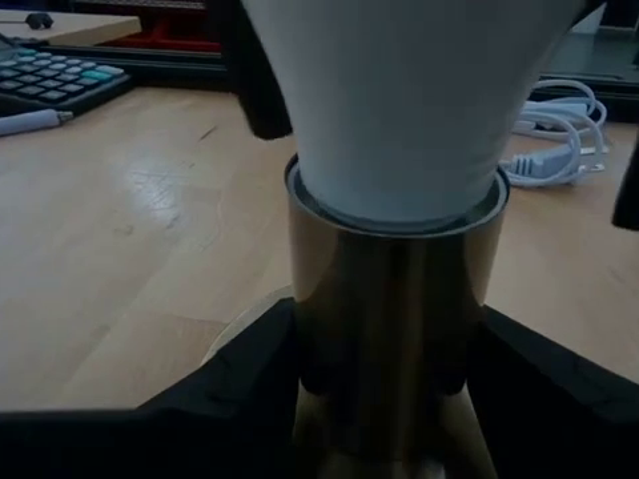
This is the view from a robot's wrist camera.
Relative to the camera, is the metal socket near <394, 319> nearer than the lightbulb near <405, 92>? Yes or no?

no

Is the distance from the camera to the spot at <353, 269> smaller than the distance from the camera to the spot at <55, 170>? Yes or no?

yes

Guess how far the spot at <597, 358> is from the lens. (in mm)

~140 mm

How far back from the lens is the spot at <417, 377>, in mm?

~83 mm

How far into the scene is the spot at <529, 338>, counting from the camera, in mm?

~79 mm

